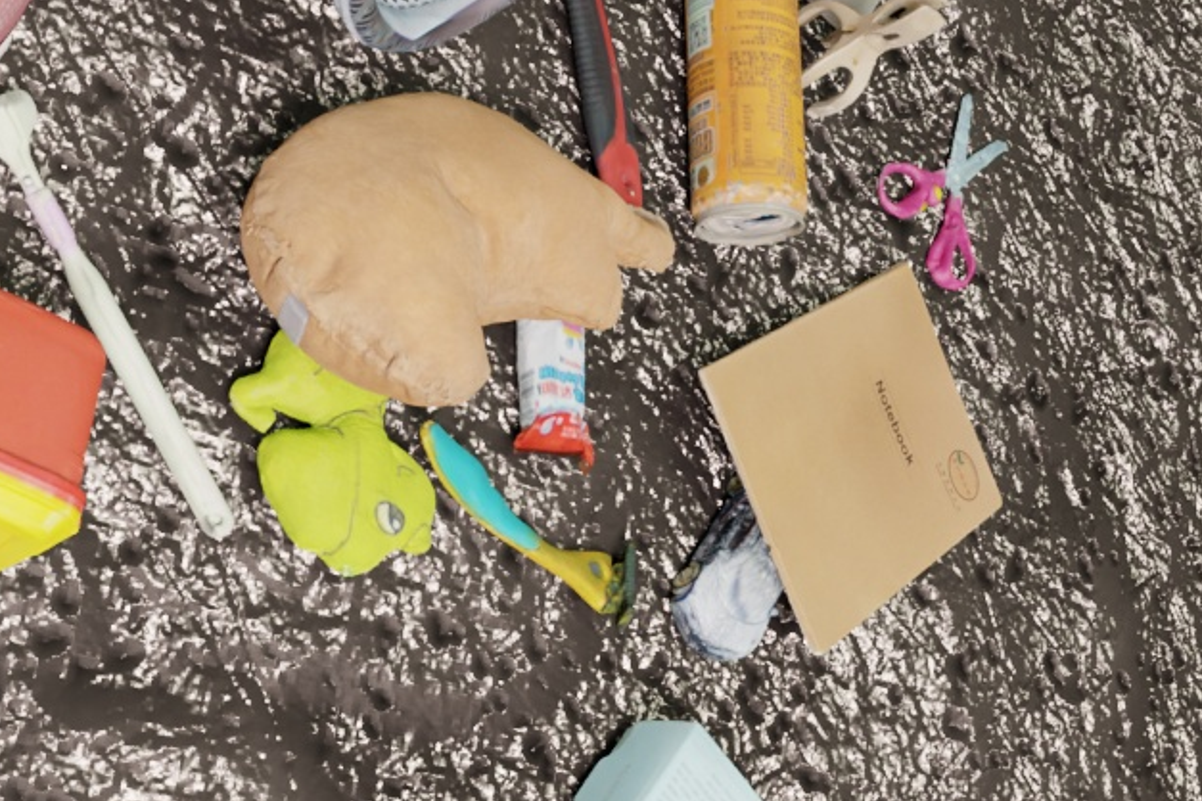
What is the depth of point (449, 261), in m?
0.71
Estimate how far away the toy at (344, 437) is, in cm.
71.9
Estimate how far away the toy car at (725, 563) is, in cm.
84.3
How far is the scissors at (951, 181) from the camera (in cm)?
100.8
